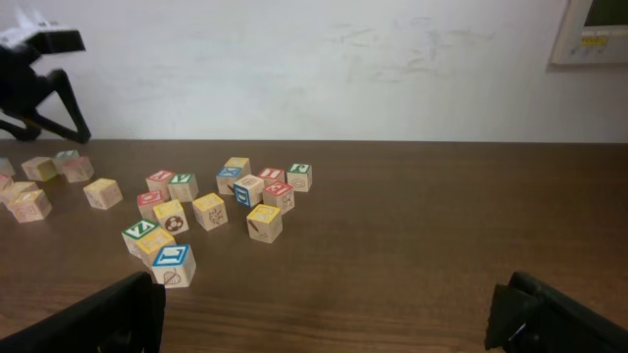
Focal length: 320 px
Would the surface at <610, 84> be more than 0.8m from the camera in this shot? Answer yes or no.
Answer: No
